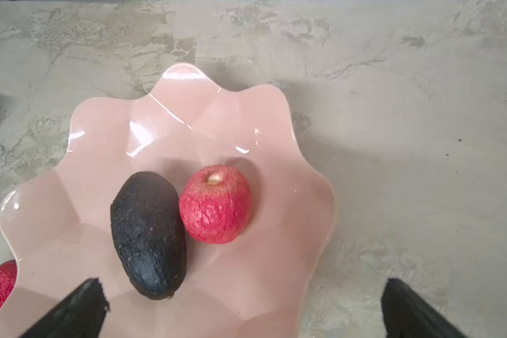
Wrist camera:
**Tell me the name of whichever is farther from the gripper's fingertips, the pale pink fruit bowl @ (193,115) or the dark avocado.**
The pale pink fruit bowl.

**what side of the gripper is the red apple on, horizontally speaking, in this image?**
Left.

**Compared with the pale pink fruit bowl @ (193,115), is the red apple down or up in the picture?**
Down.

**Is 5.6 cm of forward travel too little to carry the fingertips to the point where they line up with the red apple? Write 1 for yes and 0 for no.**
1

